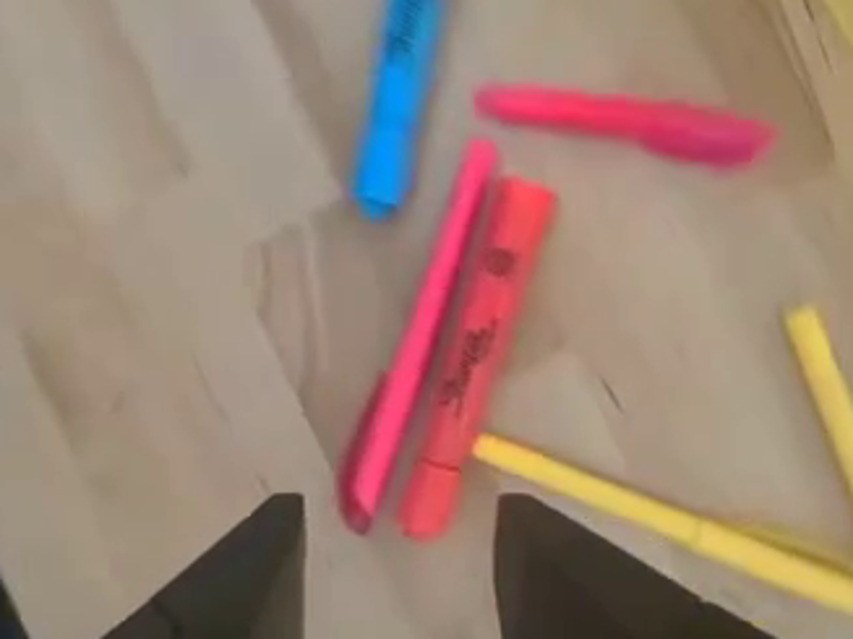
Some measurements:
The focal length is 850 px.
(1) how much distance between gripper fingers and the blue marker near x=395, y=71
Solution: ~0.192 m
(2) For this image, determine the depth of the pink marker near x=366, y=473.
Solution: ~0.286 m
